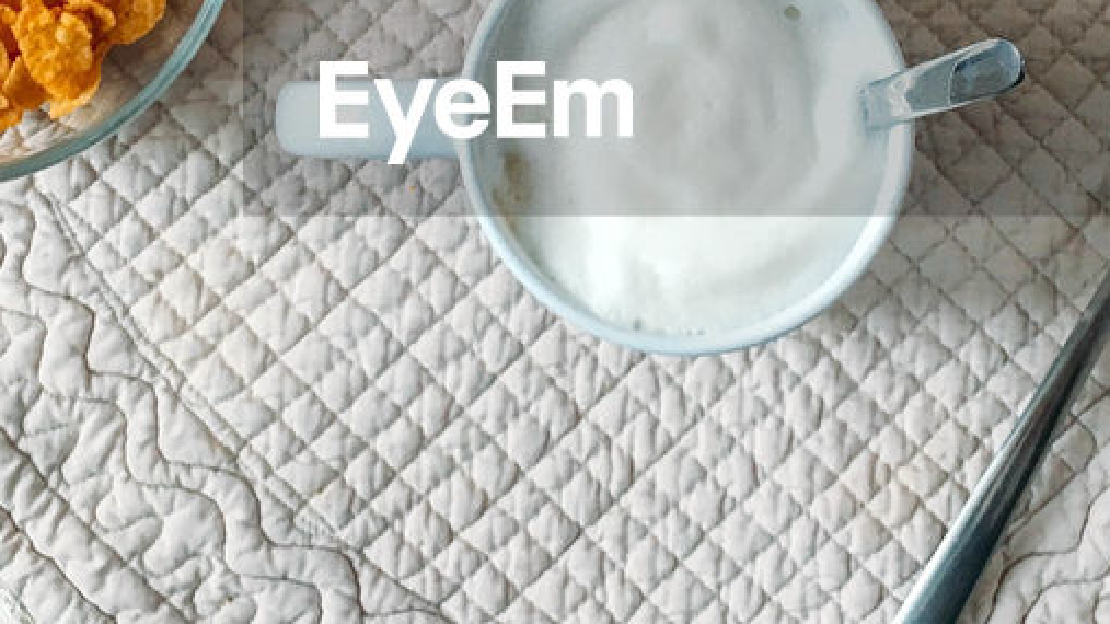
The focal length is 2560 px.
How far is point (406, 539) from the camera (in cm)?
48.8
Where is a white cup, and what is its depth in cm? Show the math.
Location: (489, 149)
Opposite edges: (274, 121), (914, 139)
Apparent size = sqrt((914 - 274)^2 + (139 - 121)^2) = 640 px
Physical size: about 11.6 cm
Depth = focal length * physical size / apparent size = 2560 * 11.6 / 640 = 46.4 cm
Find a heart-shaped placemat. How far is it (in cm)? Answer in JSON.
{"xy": [745, 522], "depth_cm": 48.9}
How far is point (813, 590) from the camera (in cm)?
48.8
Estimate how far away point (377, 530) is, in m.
0.488
